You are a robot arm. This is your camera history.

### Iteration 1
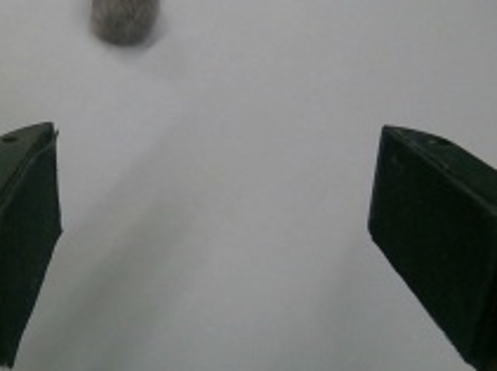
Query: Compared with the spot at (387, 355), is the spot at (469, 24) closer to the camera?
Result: No.
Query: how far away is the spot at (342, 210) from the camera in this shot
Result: 18.5 cm.
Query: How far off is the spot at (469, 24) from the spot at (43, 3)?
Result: 19.0 cm.

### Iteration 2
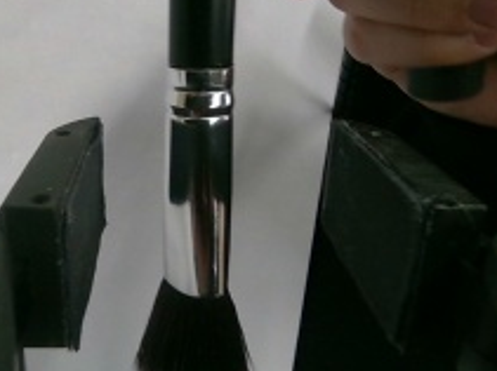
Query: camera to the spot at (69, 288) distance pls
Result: 7.8 cm.
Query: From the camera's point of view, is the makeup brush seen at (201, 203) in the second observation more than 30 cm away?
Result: No.
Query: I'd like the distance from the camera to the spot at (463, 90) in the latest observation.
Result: 18.4 cm.

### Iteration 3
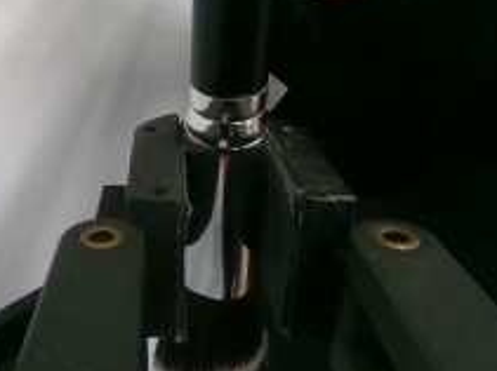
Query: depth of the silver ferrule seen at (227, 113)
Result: 8.2 cm.
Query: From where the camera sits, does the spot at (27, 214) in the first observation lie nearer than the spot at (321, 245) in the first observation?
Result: Yes.
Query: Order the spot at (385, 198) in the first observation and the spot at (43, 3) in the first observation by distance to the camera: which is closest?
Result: The spot at (385, 198) in the first observation.
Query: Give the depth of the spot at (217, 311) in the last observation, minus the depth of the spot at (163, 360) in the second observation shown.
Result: -2.3 cm.
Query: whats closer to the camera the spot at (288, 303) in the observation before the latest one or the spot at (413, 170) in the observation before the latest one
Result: The spot at (413, 170) in the observation before the latest one.
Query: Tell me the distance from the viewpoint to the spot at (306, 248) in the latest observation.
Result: 7.3 cm.
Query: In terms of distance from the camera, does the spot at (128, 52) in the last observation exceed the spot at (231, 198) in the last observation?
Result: Yes.
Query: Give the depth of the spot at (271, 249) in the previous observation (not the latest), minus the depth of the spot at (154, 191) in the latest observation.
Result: 19.1 cm.
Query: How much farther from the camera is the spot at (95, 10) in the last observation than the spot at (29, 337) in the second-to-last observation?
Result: 18.0 cm.
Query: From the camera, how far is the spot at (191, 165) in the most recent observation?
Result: 8.4 cm.
